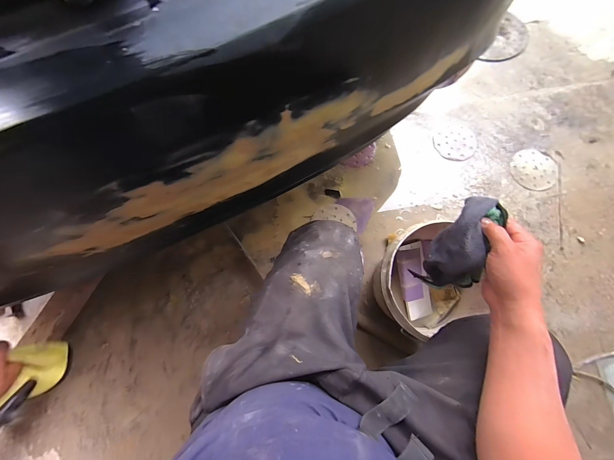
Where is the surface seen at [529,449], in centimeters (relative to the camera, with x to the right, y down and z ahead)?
(26.1, 25.8, 31.8)

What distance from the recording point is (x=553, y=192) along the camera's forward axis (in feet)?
2.97

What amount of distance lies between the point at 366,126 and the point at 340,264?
0.841 feet

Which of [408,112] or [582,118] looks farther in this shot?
[582,118]

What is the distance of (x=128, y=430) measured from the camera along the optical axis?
0.75 meters

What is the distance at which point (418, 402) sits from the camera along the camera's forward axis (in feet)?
1.29

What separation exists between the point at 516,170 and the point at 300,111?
93.2 centimetres

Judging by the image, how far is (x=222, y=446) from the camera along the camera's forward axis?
0.993 ft

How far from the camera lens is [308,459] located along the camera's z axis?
10.18 inches

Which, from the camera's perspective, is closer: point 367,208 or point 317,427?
point 317,427

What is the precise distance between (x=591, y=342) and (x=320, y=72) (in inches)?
40.40

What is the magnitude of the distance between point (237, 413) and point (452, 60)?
0.66 metres

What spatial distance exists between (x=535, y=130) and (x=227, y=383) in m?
1.24

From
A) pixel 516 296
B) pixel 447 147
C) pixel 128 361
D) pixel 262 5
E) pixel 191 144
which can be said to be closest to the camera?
pixel 262 5

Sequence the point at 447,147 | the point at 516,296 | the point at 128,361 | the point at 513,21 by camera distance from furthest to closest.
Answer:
1. the point at 513,21
2. the point at 447,147
3. the point at 128,361
4. the point at 516,296

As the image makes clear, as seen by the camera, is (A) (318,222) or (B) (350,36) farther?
(A) (318,222)

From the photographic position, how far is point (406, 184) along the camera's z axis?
90.7cm

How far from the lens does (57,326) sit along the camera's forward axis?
774 mm

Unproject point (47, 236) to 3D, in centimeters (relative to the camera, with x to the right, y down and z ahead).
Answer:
(-31.0, 0.7, 32.3)

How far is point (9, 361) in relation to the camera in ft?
1.50

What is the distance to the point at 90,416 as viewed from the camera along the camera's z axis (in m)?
0.76

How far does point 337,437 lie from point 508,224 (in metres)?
0.38

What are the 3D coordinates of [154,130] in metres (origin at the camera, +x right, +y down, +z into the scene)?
(-0.149, -0.097, 0.263)
